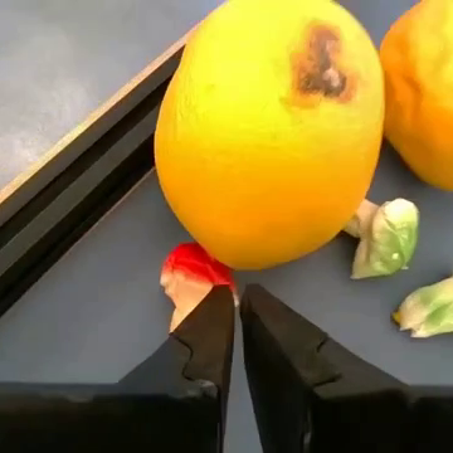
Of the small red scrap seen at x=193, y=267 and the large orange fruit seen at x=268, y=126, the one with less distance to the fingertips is the small red scrap.
